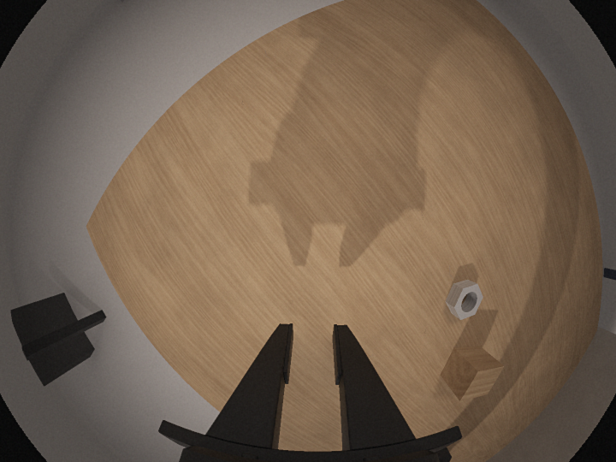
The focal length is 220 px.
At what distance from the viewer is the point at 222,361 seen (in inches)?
5.74

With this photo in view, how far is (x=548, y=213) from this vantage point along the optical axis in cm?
12.7

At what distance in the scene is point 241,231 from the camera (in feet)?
0.46

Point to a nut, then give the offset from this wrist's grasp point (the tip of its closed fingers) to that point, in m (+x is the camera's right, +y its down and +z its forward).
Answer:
(468, 303), offset (0.123, 0.004, 0.025)

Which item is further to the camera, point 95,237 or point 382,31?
point 95,237

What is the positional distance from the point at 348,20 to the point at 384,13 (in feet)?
0.14

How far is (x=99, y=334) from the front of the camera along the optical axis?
0.83 m

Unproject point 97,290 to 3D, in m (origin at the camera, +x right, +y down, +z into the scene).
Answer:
(-1.225, 0.347, 0.804)

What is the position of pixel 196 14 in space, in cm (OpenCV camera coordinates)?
(-66.1, -127.9, 69.4)

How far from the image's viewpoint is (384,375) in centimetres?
14.2

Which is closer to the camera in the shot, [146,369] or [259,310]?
[259,310]

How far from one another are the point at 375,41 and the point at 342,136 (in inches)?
4.03

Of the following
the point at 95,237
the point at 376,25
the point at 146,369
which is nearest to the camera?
the point at 376,25

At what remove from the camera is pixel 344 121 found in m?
0.13

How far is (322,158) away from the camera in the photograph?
0.13 meters

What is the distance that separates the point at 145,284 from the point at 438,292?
9.26 inches

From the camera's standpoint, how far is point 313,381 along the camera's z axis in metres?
0.14

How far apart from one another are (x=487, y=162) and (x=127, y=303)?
342 millimetres

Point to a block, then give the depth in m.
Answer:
(470, 372), 0.106 m
